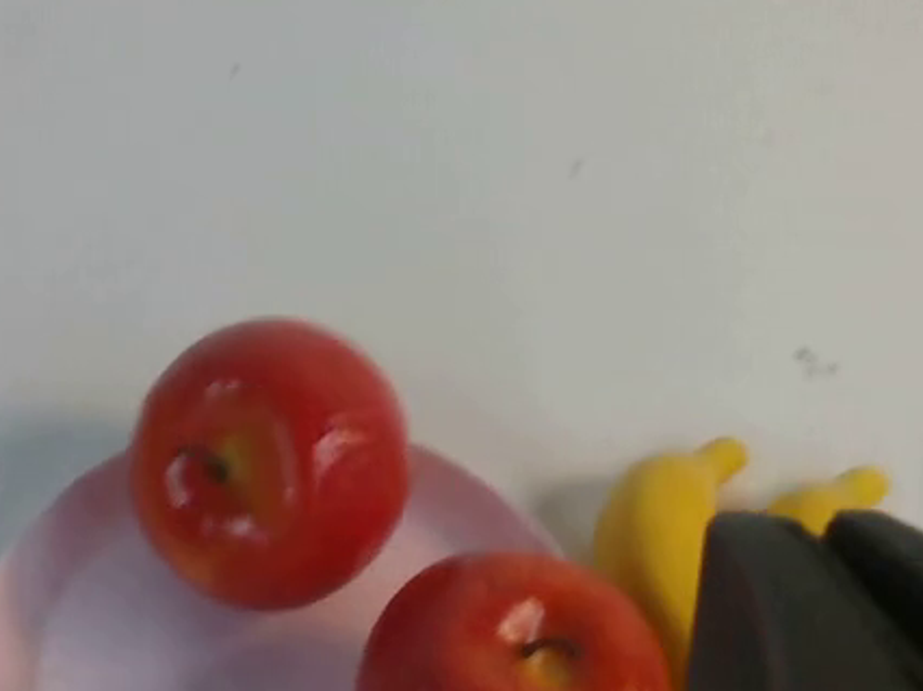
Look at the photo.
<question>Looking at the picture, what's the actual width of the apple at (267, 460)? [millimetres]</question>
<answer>74 millimetres.</answer>
